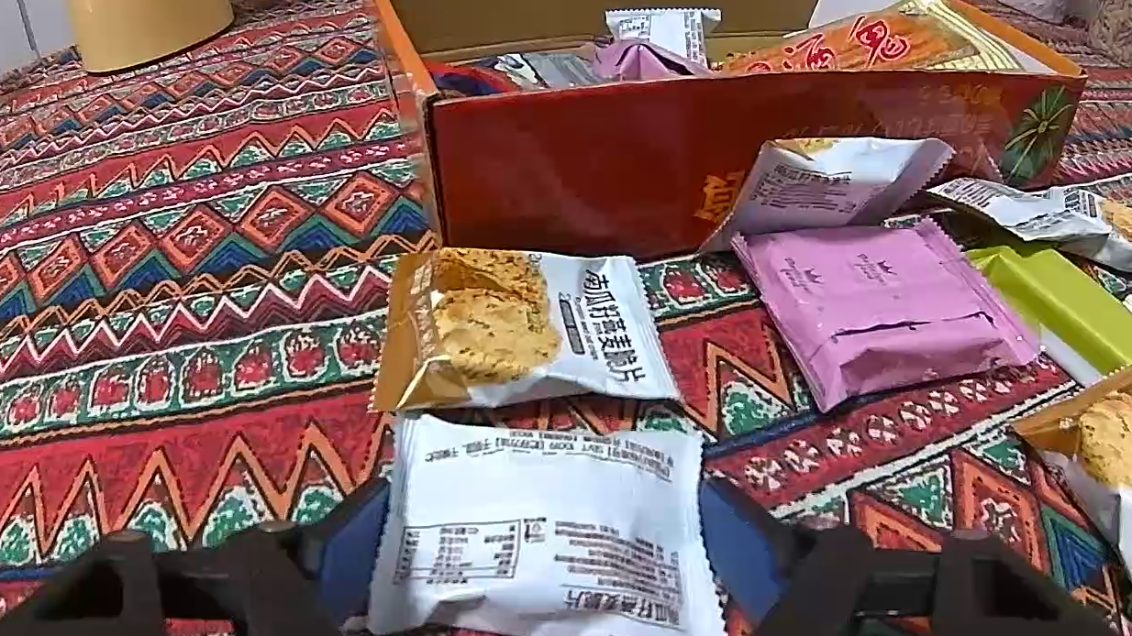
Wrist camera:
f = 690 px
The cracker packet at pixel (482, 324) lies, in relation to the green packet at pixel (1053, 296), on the left side of it in the image.
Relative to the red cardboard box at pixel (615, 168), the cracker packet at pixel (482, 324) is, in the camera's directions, 3.8 cm left, 4.8 cm down and 2.1 cm back.
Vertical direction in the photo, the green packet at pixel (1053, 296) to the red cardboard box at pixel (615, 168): up.
